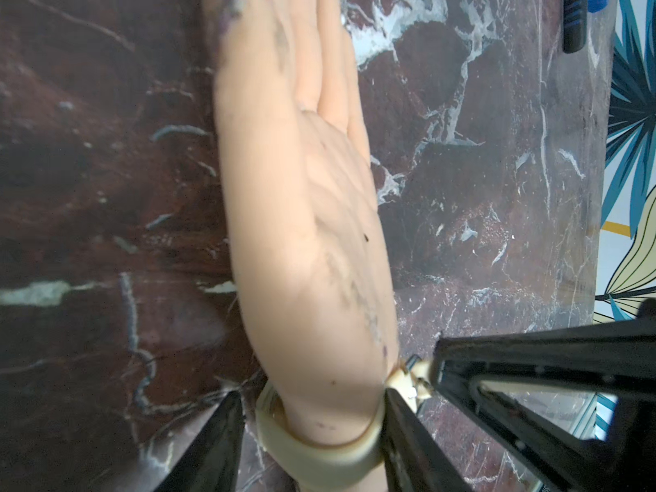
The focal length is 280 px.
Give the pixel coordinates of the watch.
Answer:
[325,455]

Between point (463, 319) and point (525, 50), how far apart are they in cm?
22.9

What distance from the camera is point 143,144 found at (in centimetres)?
8.0

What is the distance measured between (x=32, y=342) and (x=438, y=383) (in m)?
0.130

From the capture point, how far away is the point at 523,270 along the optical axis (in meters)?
0.288

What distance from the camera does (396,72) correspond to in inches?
5.93

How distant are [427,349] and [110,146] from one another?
193 millimetres

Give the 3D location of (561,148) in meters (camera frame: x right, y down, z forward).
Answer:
(0.268, -0.106, 0.338)

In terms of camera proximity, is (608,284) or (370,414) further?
(608,284)

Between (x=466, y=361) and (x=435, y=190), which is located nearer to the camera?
(x=466, y=361)

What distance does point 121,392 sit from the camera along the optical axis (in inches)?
3.16

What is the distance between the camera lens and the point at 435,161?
179 mm

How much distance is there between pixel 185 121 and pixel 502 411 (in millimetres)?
143

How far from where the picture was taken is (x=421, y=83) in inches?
6.48

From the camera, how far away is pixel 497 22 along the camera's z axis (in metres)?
0.218

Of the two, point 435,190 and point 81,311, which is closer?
point 81,311

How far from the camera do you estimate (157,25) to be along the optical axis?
0.080 metres

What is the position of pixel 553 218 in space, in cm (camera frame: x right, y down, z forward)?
(26.1, -3.0, 34.0)
